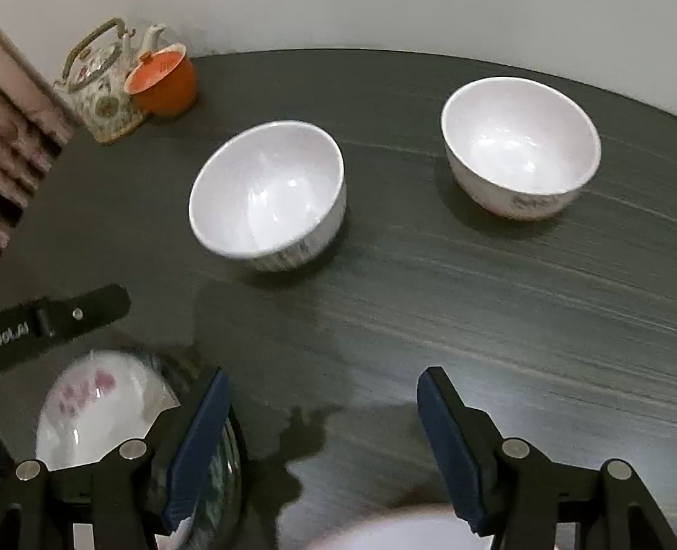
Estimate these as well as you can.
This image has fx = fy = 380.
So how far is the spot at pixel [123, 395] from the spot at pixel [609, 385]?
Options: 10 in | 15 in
15 in
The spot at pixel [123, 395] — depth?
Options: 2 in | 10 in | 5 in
10 in
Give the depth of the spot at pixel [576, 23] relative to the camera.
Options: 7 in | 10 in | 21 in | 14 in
10 in
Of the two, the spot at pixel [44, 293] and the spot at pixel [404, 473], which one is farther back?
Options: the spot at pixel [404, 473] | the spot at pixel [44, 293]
the spot at pixel [44, 293]
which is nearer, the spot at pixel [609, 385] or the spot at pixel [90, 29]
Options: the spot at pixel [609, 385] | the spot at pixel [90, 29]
the spot at pixel [609, 385]
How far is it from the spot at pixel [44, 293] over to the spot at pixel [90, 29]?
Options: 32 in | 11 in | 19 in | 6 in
19 in
